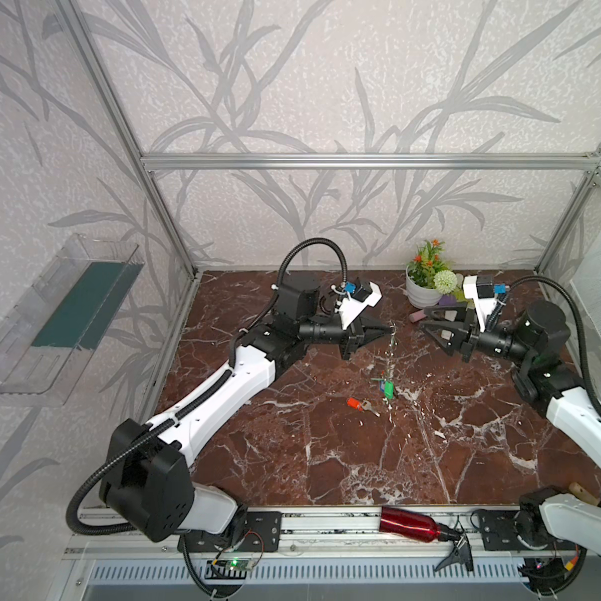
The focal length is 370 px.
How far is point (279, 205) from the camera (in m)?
1.10
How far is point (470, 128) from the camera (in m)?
0.94
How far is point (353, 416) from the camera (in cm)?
91.2
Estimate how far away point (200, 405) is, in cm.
46.9
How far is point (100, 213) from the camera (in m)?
0.84
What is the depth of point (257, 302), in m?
1.16
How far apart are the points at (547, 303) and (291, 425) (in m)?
0.63
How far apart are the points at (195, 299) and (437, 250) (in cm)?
75.9
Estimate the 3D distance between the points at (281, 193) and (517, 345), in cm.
76.5
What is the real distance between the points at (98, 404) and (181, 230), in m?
0.56
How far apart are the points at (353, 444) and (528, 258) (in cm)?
87.4
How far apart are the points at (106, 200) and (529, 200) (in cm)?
113.4
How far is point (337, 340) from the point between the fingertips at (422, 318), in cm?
16.2
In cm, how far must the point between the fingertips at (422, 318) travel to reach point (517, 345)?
16.6
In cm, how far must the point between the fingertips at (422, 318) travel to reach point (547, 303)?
20.7
